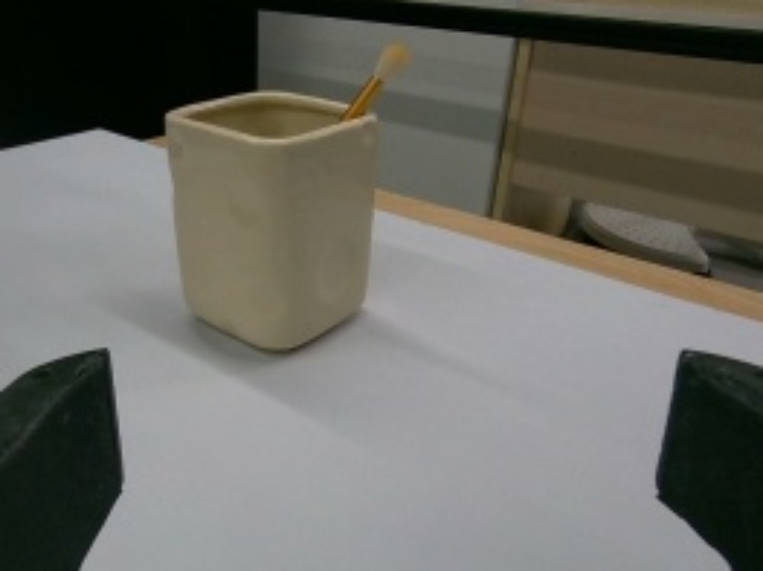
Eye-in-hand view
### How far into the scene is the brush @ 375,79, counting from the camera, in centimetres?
29.0 cm.

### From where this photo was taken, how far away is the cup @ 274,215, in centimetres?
26.8 cm.

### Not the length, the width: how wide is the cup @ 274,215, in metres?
0.094 m.

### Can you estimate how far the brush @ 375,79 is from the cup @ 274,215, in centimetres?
8.4 cm.

